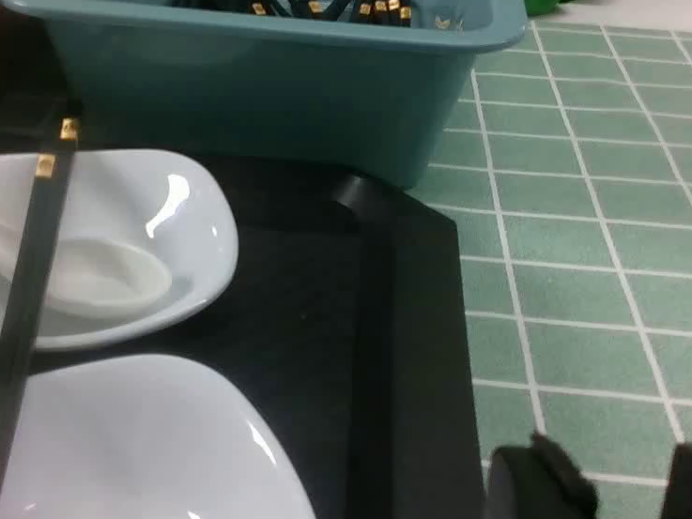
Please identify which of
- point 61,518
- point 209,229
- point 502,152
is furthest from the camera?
point 502,152

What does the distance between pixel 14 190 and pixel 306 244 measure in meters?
0.13

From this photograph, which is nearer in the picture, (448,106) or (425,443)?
(425,443)

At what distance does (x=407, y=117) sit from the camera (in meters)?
0.39

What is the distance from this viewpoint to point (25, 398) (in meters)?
0.26

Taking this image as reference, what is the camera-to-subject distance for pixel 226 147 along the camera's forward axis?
41.8cm

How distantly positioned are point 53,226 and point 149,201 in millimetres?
49

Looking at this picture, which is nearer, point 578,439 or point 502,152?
point 578,439

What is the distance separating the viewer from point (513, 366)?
0.33 metres

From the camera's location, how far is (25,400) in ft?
0.85

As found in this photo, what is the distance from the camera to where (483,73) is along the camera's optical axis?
21.05 inches

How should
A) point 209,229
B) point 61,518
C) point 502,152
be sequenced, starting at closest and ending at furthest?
1. point 61,518
2. point 209,229
3. point 502,152

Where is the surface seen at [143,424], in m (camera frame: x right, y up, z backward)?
(-0.064, -0.052, -0.265)

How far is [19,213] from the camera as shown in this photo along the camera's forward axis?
0.35 meters

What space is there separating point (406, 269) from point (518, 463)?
0.733 feet

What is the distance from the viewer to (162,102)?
399mm

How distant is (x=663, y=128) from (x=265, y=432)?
1.089ft

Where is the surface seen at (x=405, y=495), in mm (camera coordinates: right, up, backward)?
(17, -67, -241)

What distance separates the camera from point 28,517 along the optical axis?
0.25m

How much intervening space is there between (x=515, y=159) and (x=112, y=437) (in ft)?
0.89

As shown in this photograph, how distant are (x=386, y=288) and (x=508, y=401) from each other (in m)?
0.06

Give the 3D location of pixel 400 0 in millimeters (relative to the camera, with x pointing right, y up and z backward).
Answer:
(36, 172, -574)

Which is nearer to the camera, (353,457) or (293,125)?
(353,457)
